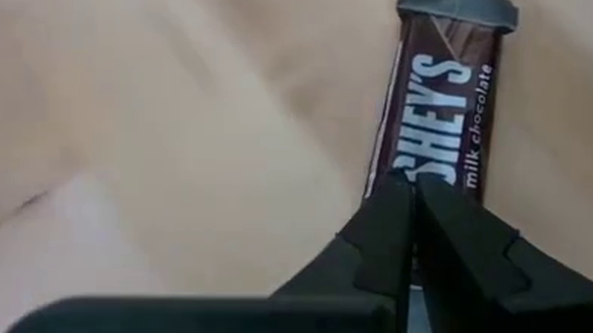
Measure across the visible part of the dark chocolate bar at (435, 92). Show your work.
True size ≈ 2.6 cm
Edge pixels: (390, 85), (494, 102)
Apparent size = √((494 - 390)² + (102 - 85)²) = 105 px
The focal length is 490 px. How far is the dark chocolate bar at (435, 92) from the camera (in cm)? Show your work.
Distance = focal length × true size / apparent size = 490 × 2.6 / 105 = 12.1 cm
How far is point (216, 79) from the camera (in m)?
0.125
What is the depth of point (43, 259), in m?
0.105
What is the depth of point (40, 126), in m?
0.116
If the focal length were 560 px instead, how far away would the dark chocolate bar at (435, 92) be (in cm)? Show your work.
Distance = focal length × true size / apparent size = 560 × 2.6 / 105 = 13.9 cm
